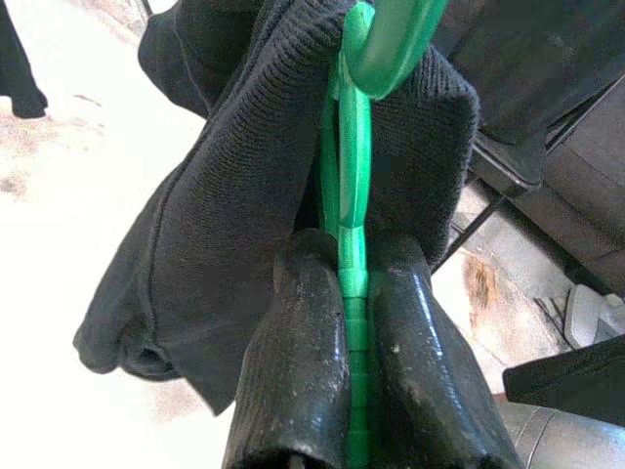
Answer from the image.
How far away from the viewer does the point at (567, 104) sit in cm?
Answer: Around 71.0 cm
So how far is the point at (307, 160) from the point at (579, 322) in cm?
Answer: Around 130.5 cm
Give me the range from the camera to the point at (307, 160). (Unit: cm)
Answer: Around 9.8 cm
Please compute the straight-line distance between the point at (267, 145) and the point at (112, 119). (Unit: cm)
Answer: Around 90.5 cm
